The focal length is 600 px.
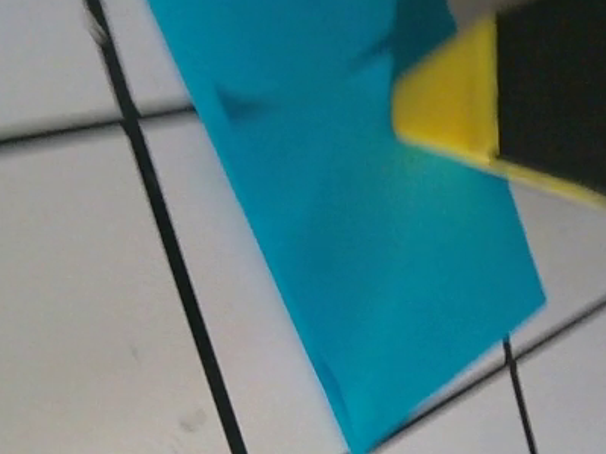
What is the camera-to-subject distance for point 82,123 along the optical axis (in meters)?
0.135

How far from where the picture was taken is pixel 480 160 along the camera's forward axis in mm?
152

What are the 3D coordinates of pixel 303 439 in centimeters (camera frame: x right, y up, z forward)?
(0.0, -5.6, 15.3)

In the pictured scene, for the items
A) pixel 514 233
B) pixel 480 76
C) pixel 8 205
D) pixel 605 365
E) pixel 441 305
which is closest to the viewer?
pixel 8 205

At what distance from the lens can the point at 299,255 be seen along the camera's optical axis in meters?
0.159

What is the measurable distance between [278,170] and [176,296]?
0.042m

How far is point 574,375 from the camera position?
0.704 feet

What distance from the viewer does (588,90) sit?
13.7 cm

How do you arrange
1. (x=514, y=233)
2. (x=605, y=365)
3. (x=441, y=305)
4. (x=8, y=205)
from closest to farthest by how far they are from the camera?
(x=8, y=205) < (x=441, y=305) < (x=514, y=233) < (x=605, y=365)

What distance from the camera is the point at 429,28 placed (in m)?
0.191

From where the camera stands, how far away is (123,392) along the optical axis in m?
0.132

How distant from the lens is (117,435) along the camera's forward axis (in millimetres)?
130

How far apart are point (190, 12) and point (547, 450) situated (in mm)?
181

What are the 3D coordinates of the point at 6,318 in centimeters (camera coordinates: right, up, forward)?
(-6.0, -1.9, 12.2)

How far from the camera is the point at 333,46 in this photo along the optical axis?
0.562 ft

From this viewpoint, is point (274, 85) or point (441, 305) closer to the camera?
point (274, 85)

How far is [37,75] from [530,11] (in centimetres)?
11.1

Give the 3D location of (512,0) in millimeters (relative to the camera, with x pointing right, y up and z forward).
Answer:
(74, 80, 215)

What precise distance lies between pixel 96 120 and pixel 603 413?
207mm

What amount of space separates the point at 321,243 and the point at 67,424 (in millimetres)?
76

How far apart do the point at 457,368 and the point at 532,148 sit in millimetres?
76

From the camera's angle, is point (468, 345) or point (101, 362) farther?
point (468, 345)

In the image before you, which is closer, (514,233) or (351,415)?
(351,415)
